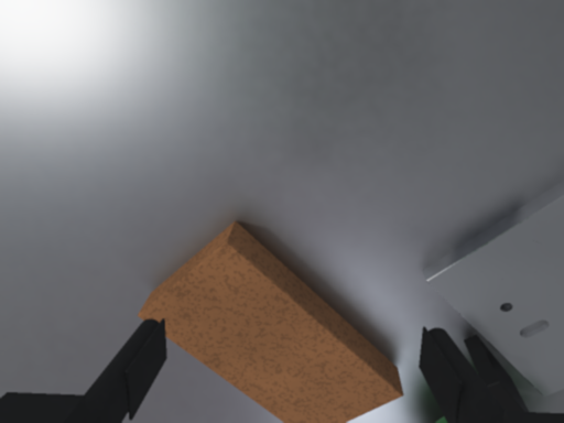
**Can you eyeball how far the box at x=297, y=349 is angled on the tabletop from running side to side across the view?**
46°

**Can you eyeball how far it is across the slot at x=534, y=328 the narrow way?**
0.4 inches

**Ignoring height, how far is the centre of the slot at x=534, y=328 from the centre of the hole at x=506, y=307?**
1.1 inches

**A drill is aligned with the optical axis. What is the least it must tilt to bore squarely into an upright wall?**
61°

